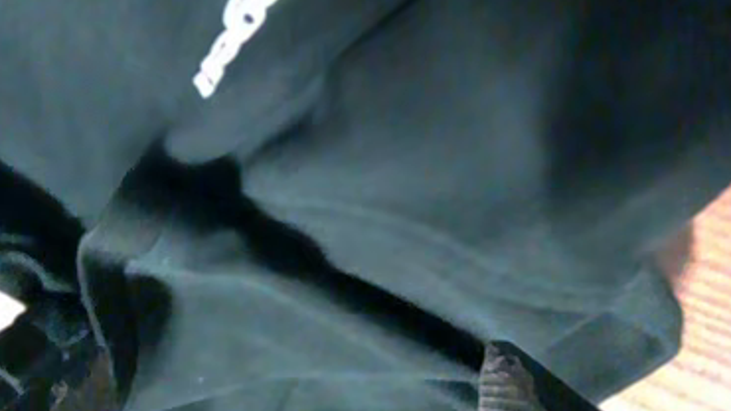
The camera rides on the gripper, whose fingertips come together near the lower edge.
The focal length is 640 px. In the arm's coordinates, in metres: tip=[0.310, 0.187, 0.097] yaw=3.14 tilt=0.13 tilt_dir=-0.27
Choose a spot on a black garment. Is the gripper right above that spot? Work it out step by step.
Black garment: at (366, 194)
Spot straight below the gripper: (330, 186)
Error right in the image ~ 0.009 m
Error up in the image ~ -0.001 m
Image right, in the arm's axes = (cos(yaw), sin(yaw)) = (cos(3.14), sin(3.14)) = (-1.000, 0.002)
Image up, in the arm's axes = (-sin(yaw), cos(yaw)) = (-0.002, -1.000)
Move = error right * image right + error up * image up = 0.009 * (-1.000, 0.002) + (-0.001) * (-0.002, -1.000) = (-0.009, 0.001) m
Target = tip + move = (0.310, 0.187) + (-0.009, 0.001) = (0.301, 0.188) m
Distance to move = sqrt((-0.009)**2 + 0.001**2) = 0.009 m
Lined up (within 0.02 m)? 0.009 < 0.02, so yes
